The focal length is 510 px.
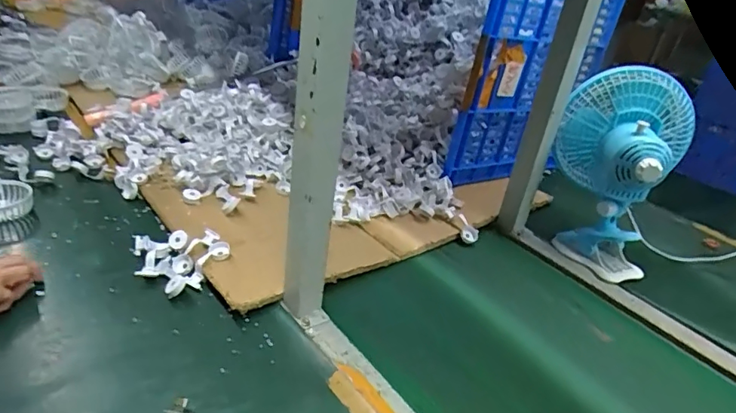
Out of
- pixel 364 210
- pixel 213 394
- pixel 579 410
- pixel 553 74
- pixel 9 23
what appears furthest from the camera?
pixel 9 23

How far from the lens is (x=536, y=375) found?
691 millimetres

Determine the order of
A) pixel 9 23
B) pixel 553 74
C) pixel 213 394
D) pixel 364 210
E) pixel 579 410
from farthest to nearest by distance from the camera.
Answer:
pixel 9 23, pixel 364 210, pixel 553 74, pixel 579 410, pixel 213 394

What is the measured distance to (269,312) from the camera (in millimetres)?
649

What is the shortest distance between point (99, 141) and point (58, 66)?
0.875ft

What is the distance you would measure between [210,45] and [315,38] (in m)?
0.907

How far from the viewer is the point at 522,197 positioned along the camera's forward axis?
2.833 ft

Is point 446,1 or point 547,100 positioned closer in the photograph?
point 547,100

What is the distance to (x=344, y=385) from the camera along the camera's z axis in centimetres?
56.4

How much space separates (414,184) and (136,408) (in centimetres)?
57.0

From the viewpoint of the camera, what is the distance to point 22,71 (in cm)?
105.4

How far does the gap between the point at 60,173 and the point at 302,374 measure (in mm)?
573

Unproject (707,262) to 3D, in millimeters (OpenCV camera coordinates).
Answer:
(593, 98, 884)

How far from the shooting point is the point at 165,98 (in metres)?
0.975

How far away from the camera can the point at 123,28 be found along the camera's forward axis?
1.157 metres

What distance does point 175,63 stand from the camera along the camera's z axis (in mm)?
1241

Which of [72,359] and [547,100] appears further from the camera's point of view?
[547,100]

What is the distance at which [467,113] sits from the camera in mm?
891

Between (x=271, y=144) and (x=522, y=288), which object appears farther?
(x=271, y=144)

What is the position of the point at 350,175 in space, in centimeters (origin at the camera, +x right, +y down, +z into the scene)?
(-3.3, -5.7, 93.0)

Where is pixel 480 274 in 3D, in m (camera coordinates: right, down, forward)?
(0.176, 0.107, 0.792)

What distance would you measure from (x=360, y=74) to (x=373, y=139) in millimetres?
296

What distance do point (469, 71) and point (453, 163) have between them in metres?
0.163
